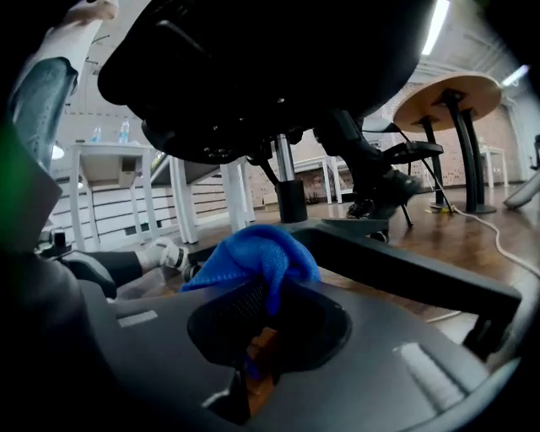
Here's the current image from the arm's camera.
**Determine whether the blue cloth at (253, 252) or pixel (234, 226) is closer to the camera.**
I'd say the blue cloth at (253, 252).

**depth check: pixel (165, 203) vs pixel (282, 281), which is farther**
Pixel (165, 203), by depth.

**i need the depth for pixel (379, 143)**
176.6 centimetres.

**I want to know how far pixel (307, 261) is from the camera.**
About 9.7 centimetres from the camera.

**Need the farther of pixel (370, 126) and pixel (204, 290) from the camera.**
Pixel (370, 126) is farther.

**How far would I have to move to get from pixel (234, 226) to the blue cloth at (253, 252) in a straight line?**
roughly 50.5 centimetres

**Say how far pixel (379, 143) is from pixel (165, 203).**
Approximately 393.8 centimetres.

